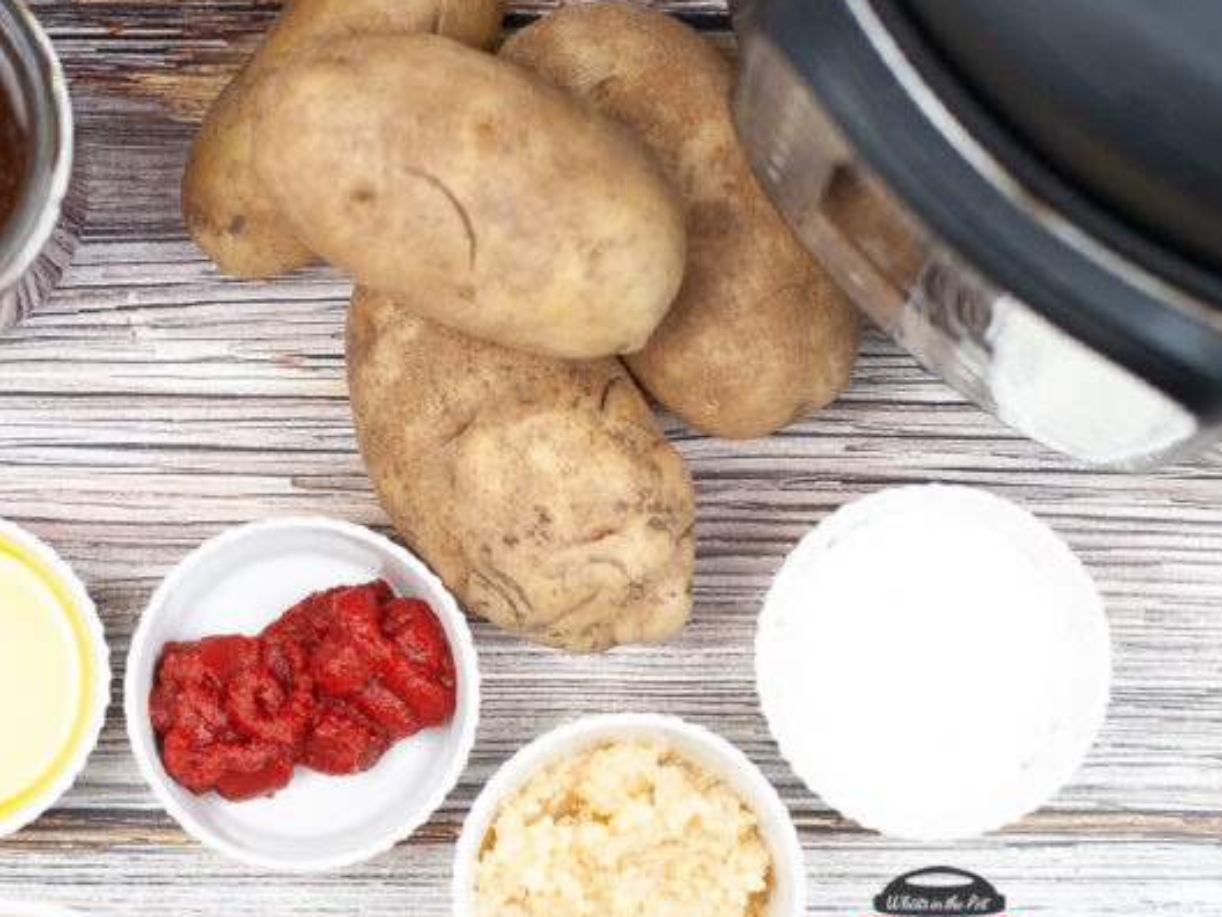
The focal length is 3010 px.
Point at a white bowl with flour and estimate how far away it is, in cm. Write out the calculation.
Location: (936, 661)
Edge pixels: (834, 515), (1028, 809)
Span in pixels = √((1028 - 834)² + (809 - 515)²) = 352 px
True span ≈ 8.1 cm
Depth = focal length · true span / span in pixels = 3010 · 8.1 / 352 = 69.3 cm
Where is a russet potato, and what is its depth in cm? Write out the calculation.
Location: (739, 237)
Edge pixels: (600, 1), (790, 422)
Span in pixels = √((790 - 600)² + (422 - 1)²) = 462 px
True span ≈ 10.2 cm
Depth = focal length · true span / span in pixels = 3010 · 10.2 / 462 = 66.5 cm
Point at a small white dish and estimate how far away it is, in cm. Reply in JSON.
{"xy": [776, 913], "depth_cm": 67.9}
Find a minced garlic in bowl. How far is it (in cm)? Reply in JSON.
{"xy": [621, 890], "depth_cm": 67.5}
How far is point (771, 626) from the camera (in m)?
0.69
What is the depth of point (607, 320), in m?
0.64
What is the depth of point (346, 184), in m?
0.62
